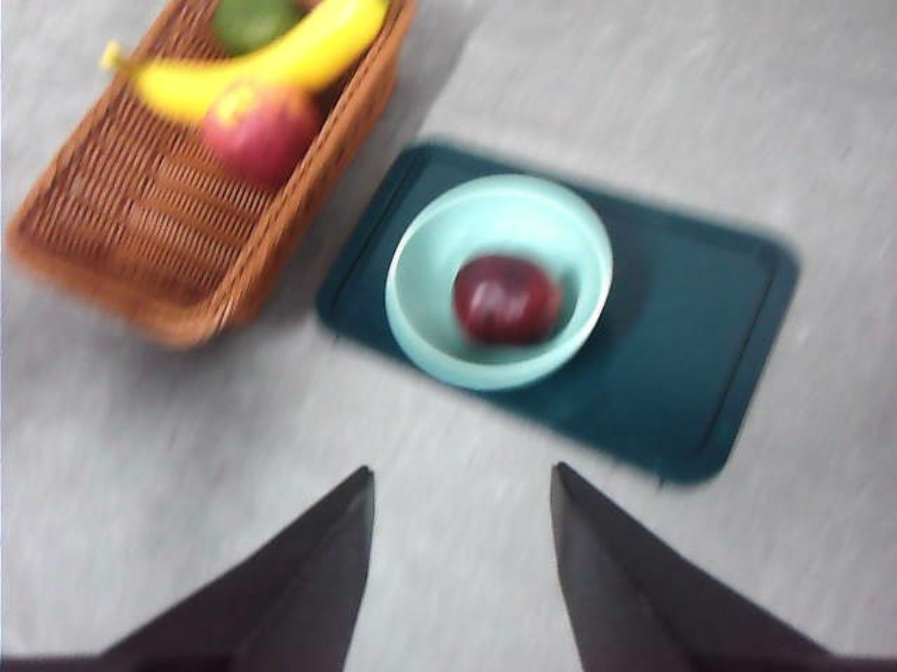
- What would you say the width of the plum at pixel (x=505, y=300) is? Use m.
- about 0.059 m
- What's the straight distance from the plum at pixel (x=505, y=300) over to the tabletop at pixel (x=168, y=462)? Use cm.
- about 24.1 cm
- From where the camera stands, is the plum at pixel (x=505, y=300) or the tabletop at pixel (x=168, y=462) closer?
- the plum
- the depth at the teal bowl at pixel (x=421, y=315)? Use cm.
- about 36.1 cm
